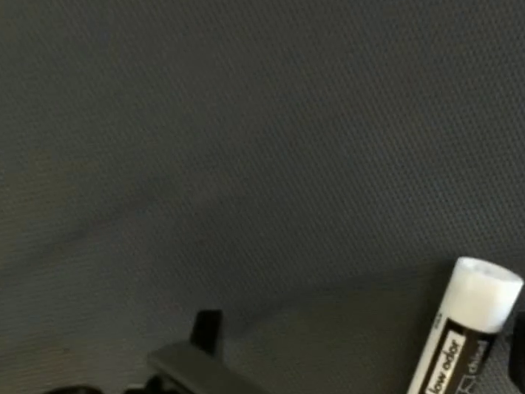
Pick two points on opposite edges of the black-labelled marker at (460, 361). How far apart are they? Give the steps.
Real span ≈ 1.8 cm
Opposite edges: (423, 347), (481, 370)
Span in pixels = √((481 − 423)² + (370 − 347)²) = 62 px
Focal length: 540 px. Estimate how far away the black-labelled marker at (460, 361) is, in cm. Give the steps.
Distance = focal length × real span ÷ span in pixels = 540 × 1.8 ÷ 62 = 15.7 cm
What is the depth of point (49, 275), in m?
0.171
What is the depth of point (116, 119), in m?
0.156
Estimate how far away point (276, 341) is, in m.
0.175
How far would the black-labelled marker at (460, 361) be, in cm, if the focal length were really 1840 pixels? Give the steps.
Distance = focal length × real span ÷ span in pixels = 1840 × 1.8 ÷ 62 = 53.4 cm
